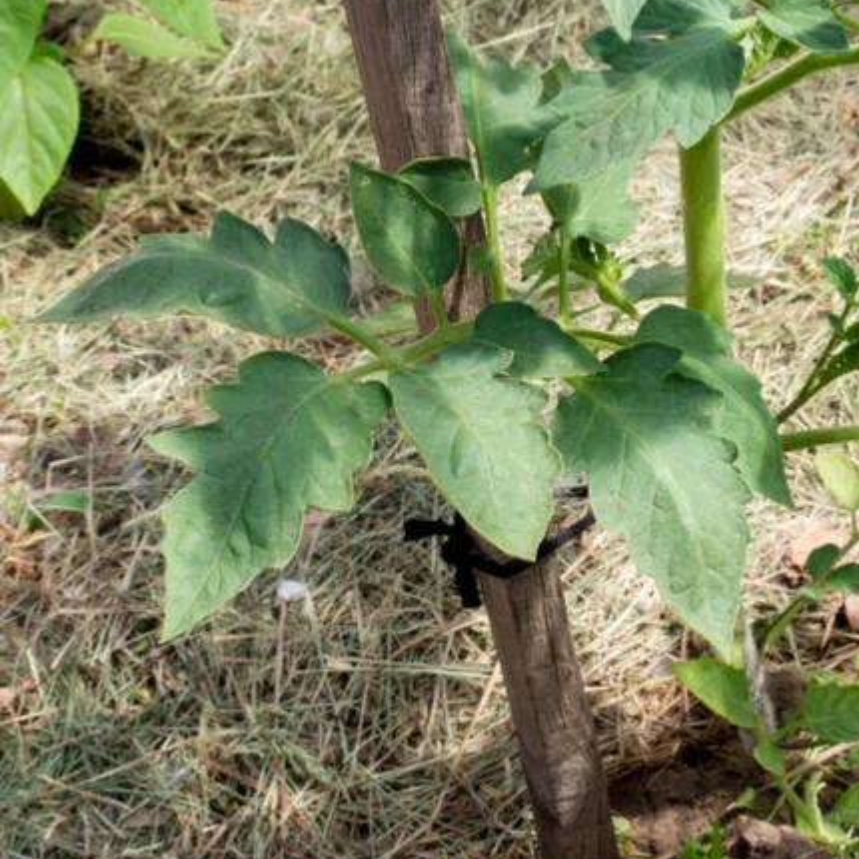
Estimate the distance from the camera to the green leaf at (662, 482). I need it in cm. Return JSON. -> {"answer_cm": 68.9}
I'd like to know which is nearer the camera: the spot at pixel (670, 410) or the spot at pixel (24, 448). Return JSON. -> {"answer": "spot at pixel (670, 410)"}
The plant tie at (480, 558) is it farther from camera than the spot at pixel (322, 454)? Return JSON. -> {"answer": true}
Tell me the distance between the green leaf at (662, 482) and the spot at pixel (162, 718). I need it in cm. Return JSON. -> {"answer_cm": 36.2}
